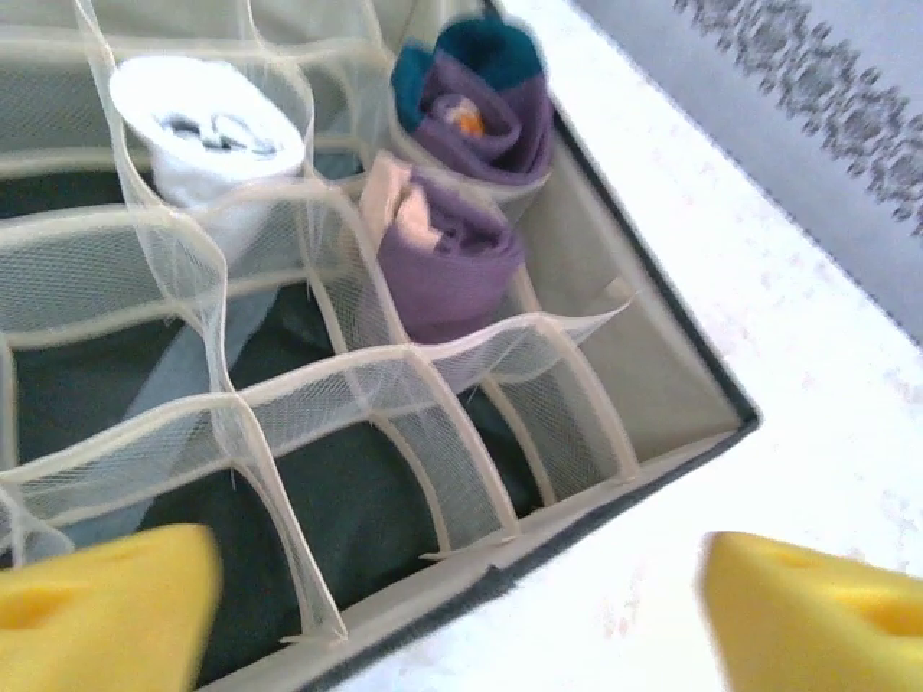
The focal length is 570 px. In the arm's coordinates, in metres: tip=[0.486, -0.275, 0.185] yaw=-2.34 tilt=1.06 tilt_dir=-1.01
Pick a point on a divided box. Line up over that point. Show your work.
Divided box: pixel (667, 418)
Spot straight below the gripper: (329, 618)
Offset right in the image ≈ 0.144 m
Offset up in the image ≈ 0.091 m
Image right, in the arm's axes = (cos(yaw), sin(yaw)) = (cos(-2.34), sin(-2.34)) = (-0.696, -0.718)
Image up, in the arm's axes = (-sin(yaw), cos(yaw)) = (0.718, -0.696)
Move = offset right × image right + offset up × image up = 0.144 × (-0.696, -0.718) + 0.091 × (0.718, -0.696) = (-0.035, -0.167) m
Target = tip + move = (0.486, -0.275) + (-0.035, -0.167) = (0.451, -0.442) m
Distance to move = √((-0.035)² + (-0.167)²) = 0.171 m
Lined up before the move (within 0.02 m)? 0.171 ≥ 0.02, so no
